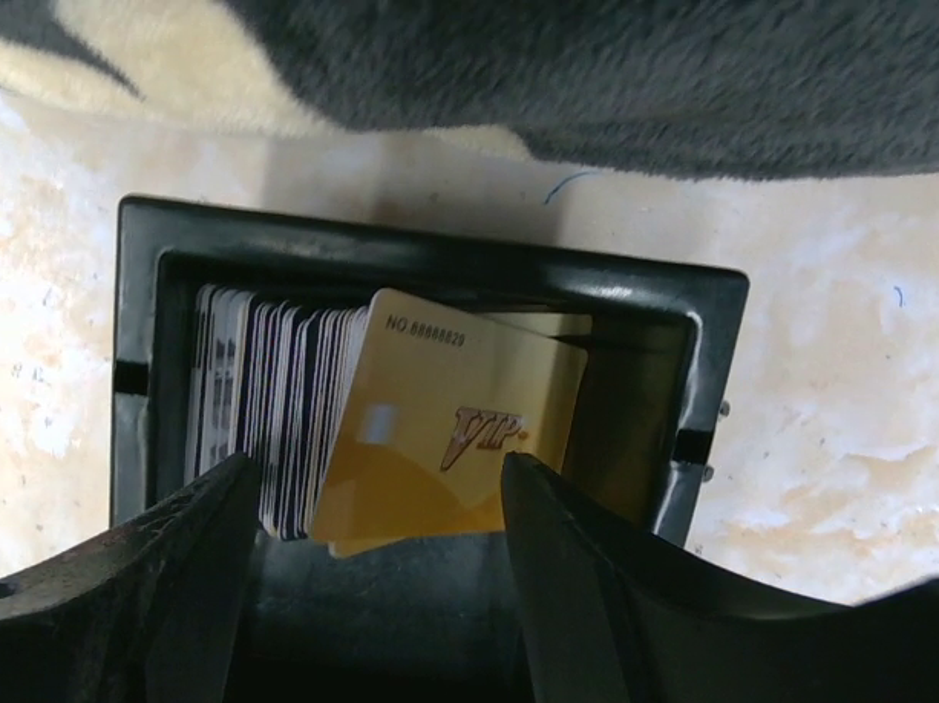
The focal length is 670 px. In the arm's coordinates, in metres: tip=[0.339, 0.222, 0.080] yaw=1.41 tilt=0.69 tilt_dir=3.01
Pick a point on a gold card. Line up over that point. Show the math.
Gold card: pixel (457, 429)
Where the gripper would land: (382, 463)
Error right in the picture ≈ 0.017 m
Error up in the picture ≈ 0.006 m
Picture right, in the arm's axes = (cos(yaw), sin(yaw)) = (cos(1.41), sin(1.41)) = (0.160, 0.987)
Picture up, in the arm's axes = (-sin(yaw), cos(yaw)) = (-0.987, 0.160)
Move = error right × picture right + error up × picture up = 0.017 × (0.160, 0.987) + 0.006 × (-0.987, 0.160) = (-0.003, 0.018) m
Goal = tip + move = (0.339, 0.222) + (-0.003, 0.018) = (0.336, 0.240) m
Length of the move = √((-0.003)² + 0.018²) = 0.018 m
Lined up before the move (within 0.02 m)? 0.018 < 0.02, so yes
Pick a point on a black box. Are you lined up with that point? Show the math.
Black box: pixel (425, 261)
Where the gripper would land: (382, 463)
Error right in the picture ≈ 0.009 m
Error up in the picture ≈ 0.045 m
Picture right, in the arm's axes = (cos(yaw), sin(yaw)) = (cos(1.41), sin(1.41)) = (0.160, 0.987)
Picture up, in the arm's axes = (-sin(yaw), cos(yaw)) = (-0.987, 0.160)
Move = error right × picture right + error up × picture up = 0.009 × (0.160, 0.987) + 0.045 × (-0.987, 0.160) = (-0.043, 0.016) m
Goal = tip + move = (0.339, 0.222) + (-0.043, 0.016) = (0.296, 0.238) m
Length of the move = √((-0.043)² + 0.016²) = 0.046 m
Lined up (within 0.02 m)? 0.046 ≥ 0.02, so no
